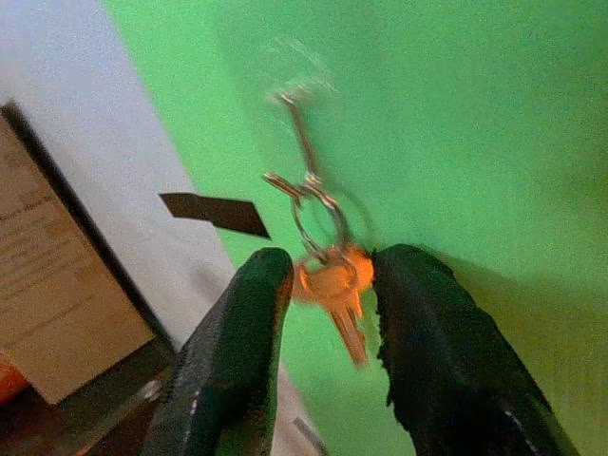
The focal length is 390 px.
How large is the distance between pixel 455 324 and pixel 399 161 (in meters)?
0.03

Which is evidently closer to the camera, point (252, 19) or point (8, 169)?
point (252, 19)

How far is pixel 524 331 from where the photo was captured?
81 mm

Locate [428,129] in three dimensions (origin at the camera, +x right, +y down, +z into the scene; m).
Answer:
(0.024, -0.018, 0.072)

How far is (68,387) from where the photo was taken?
1.737 feet

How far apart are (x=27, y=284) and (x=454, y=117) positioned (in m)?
0.55

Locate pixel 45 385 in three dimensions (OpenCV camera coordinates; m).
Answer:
(-0.351, 0.217, 0.515)

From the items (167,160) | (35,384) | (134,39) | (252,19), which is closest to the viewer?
(252,19)

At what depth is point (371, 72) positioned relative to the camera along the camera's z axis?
73 millimetres

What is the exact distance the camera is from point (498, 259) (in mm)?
77

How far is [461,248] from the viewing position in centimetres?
8.2

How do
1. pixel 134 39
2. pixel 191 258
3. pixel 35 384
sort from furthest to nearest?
1. pixel 35 384
2. pixel 191 258
3. pixel 134 39

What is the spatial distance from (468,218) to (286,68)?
5.2 cm

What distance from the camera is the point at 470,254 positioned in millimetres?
81

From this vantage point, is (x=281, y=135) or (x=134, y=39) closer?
(x=281, y=135)

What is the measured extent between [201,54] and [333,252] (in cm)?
6.8

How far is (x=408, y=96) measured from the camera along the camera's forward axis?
71 millimetres

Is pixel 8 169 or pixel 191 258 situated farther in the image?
pixel 8 169

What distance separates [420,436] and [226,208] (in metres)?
0.11

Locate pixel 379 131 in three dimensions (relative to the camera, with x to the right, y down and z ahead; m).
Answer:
(0.016, -0.020, 0.080)

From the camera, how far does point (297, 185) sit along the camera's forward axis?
108 millimetres

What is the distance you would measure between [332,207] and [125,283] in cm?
56.1

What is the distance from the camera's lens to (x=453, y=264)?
0.281ft
